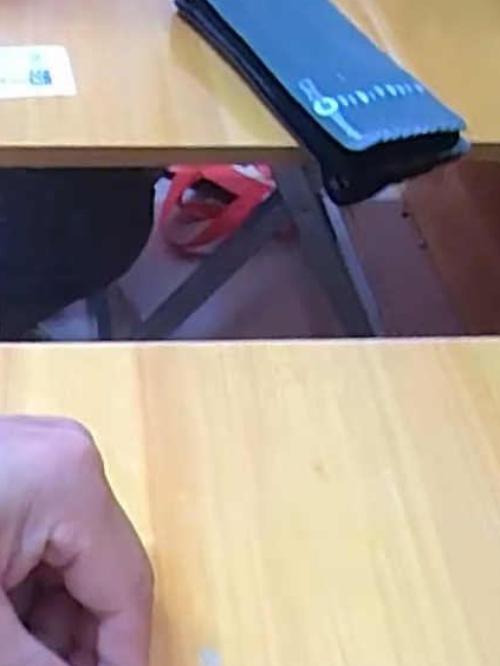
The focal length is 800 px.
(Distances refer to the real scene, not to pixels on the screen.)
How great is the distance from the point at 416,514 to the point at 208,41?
334mm

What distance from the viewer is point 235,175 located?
1.176 m

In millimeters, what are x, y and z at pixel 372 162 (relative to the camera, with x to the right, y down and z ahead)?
(66, -94, 442)

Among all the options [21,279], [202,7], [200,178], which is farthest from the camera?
[200,178]

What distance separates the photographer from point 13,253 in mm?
554

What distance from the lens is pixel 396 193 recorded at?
4.023ft

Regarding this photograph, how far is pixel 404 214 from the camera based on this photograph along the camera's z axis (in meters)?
1.253

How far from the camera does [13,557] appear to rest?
0.208 m

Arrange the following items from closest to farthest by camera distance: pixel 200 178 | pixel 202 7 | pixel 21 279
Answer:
1. pixel 202 7
2. pixel 21 279
3. pixel 200 178

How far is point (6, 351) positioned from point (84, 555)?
13.8 centimetres

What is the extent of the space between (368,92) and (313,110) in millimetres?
35

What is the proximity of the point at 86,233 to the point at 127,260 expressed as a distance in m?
0.040

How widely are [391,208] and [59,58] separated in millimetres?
849

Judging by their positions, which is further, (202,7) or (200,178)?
(200,178)

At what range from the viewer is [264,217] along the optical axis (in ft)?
2.465

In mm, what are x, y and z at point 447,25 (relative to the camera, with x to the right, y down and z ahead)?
(164, -258, 683)

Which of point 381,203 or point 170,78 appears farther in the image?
point 381,203

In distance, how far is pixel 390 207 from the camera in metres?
1.247

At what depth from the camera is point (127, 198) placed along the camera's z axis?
55.5cm

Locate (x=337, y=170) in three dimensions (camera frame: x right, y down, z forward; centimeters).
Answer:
(4.8, -9.0, 44.6)

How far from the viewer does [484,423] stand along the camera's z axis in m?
0.356

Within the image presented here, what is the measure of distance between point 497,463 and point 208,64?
0.313 meters

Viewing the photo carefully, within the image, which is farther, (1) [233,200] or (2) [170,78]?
(1) [233,200]
